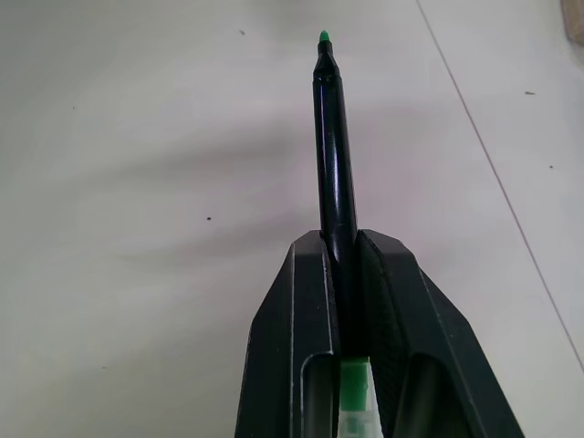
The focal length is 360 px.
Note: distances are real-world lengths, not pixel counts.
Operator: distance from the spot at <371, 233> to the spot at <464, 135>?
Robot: About 7.9 in.
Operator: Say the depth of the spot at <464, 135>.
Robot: About 9.7 in.
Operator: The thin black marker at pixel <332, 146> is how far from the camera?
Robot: About 3.9 in.
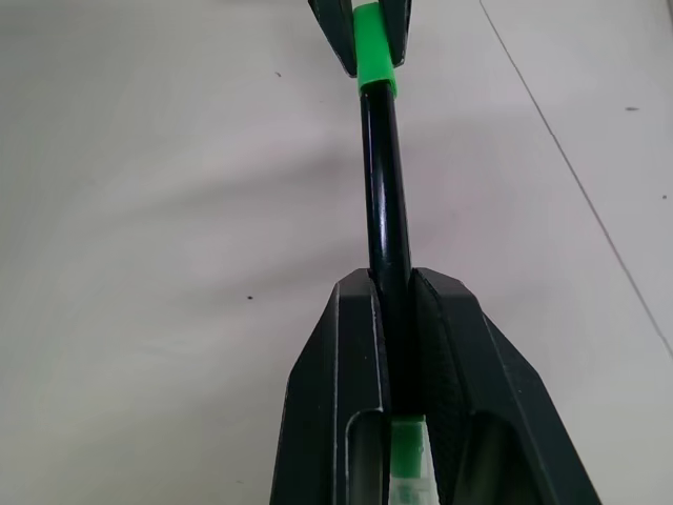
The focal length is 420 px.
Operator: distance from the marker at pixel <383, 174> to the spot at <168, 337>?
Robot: About 4.8 in.
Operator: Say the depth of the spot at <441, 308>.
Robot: About 2.8 in.
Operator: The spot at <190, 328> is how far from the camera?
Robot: About 6.9 in.
